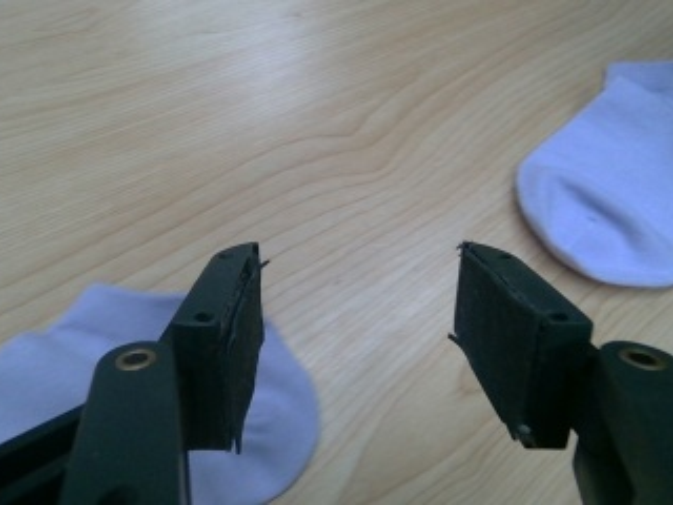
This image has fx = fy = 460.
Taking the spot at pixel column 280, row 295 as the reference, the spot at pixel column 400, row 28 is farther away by 10.0 cm.
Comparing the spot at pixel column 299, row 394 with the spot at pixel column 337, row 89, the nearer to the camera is the spot at pixel column 299, row 394.
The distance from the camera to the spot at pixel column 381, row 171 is 21.2 cm.
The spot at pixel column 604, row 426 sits 6.6 cm from the camera.
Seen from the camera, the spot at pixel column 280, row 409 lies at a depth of 14.8 cm.
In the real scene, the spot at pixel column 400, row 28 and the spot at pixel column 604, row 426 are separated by 26.1 cm, point to point.
